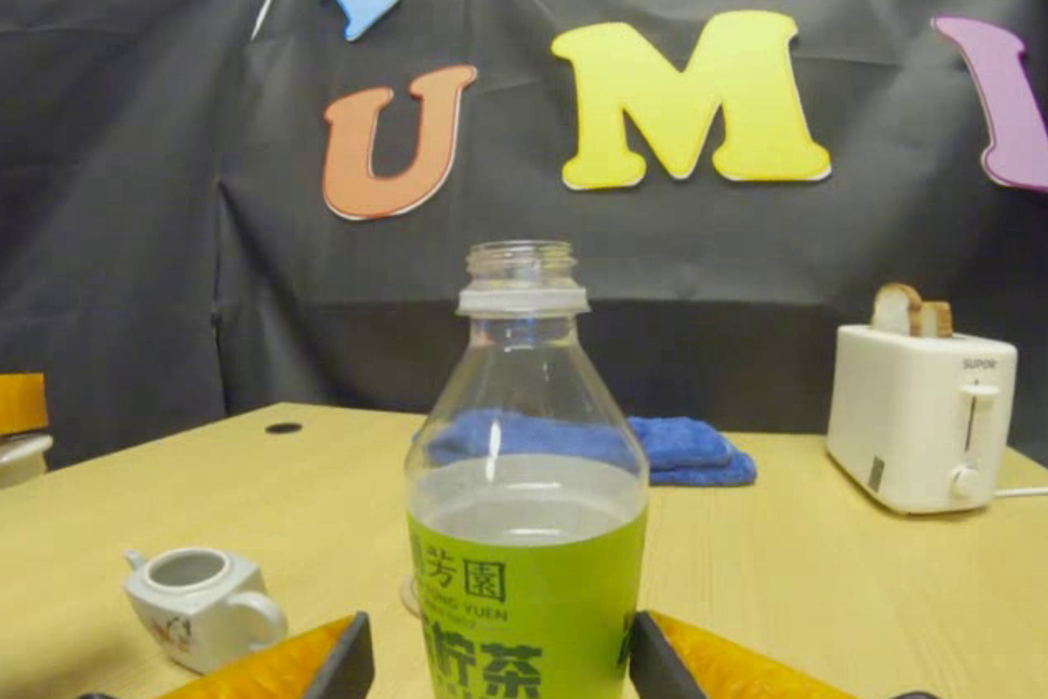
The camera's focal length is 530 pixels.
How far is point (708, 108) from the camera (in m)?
0.570
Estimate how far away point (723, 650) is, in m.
0.111
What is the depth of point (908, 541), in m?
0.302
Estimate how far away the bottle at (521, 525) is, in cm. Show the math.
Real size ≈ 5.8 cm
Edges: (410, 525), (645, 525)
Size in pixels = 645 - 410 = 235 px
Distance = focal length · real size / size in pixels = 530 · 5.8 / 235 = 13.1 cm
